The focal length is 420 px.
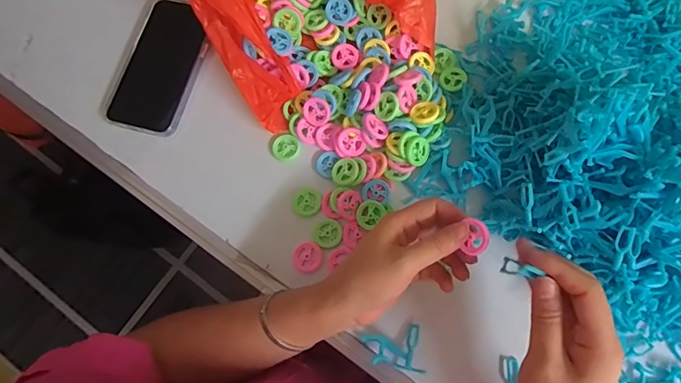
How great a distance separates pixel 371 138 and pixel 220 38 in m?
0.184

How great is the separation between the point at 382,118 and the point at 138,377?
0.319m

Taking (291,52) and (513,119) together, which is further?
(291,52)

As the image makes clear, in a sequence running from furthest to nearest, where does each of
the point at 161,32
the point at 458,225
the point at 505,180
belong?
1. the point at 161,32
2. the point at 505,180
3. the point at 458,225

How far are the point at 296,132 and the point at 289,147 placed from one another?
0.059ft

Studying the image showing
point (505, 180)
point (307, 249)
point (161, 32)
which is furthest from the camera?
point (161, 32)

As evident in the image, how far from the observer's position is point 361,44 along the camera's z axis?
46.1 centimetres

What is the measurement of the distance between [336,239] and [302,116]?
0.443 feet

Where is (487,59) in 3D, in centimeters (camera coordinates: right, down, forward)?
(16.1, -14.5, 44.0)

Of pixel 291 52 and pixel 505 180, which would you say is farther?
pixel 291 52

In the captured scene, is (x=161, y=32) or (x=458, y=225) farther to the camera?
(x=161, y=32)

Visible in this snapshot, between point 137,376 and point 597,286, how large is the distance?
1.233 feet

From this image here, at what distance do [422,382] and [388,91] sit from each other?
28.3cm

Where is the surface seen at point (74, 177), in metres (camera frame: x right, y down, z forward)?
(-0.649, -0.036, 1.126)

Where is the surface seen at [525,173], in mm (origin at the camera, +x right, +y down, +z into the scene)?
(175, -17, 377)

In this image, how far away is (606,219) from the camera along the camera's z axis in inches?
12.98

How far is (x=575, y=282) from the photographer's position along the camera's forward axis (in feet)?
0.875

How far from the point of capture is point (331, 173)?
44.2 centimetres

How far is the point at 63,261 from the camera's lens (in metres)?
1.111

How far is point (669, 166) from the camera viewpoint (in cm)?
29.8

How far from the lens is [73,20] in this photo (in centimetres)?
58.4

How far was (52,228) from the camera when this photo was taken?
3.665ft

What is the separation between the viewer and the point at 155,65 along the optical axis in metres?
0.498
